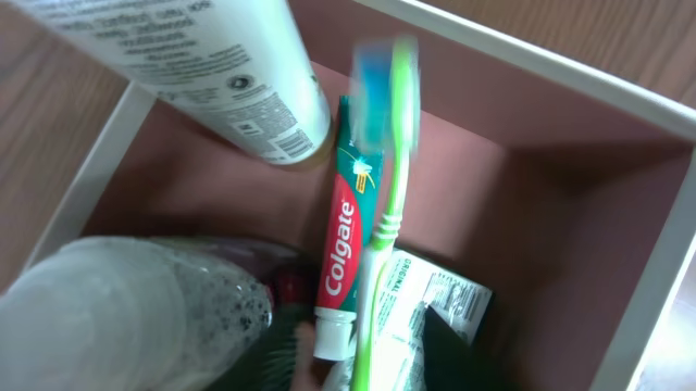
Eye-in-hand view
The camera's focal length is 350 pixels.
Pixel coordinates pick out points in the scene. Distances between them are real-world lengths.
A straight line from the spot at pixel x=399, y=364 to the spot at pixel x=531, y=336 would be 6.4 cm long.
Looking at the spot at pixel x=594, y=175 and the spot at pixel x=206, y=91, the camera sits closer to the spot at pixel x=206, y=91.
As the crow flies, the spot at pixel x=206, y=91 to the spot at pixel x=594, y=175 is 17.6 cm.
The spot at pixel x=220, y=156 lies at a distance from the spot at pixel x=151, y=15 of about 15.4 cm.
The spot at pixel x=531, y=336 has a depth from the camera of 16.7 cm.
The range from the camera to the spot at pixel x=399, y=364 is 16.3 cm.
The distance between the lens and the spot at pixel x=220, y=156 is 22.4 cm.
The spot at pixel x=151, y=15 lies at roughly 7.6 cm from the camera.
